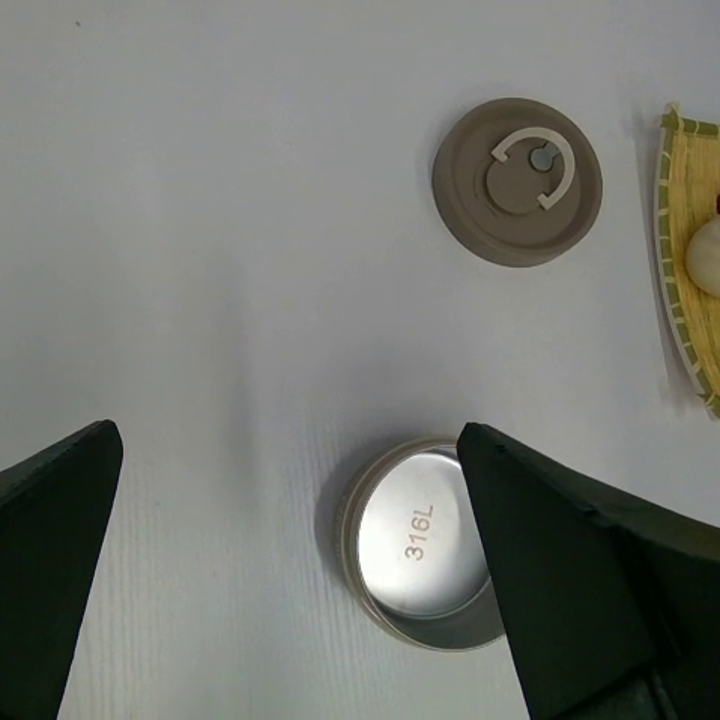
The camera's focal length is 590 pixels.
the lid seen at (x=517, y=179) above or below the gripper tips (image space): above
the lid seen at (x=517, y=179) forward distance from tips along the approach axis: 26.6 cm
